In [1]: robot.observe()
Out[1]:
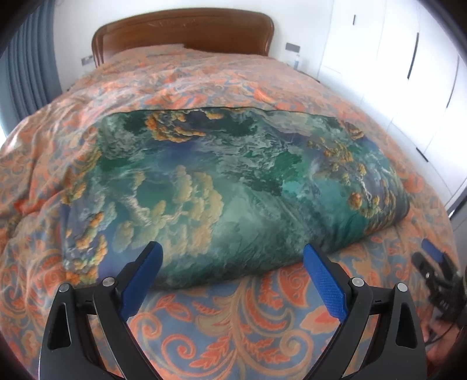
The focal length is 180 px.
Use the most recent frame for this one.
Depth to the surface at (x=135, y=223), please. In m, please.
about 0.144 m

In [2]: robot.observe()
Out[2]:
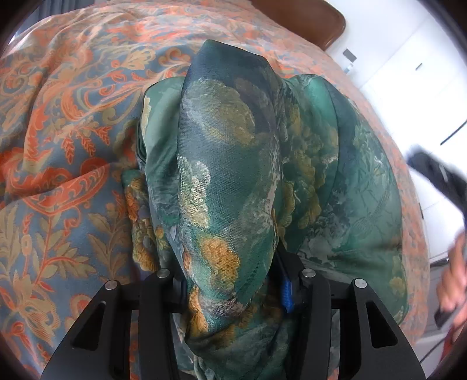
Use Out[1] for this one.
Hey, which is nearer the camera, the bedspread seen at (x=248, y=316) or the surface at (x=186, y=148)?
the bedspread seen at (x=248, y=316)

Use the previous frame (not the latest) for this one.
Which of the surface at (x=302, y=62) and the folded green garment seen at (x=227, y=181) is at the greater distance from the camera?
the surface at (x=302, y=62)

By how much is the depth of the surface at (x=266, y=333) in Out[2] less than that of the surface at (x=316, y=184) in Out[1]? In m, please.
0.125 m

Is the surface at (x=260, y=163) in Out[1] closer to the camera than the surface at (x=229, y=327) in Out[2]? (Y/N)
N

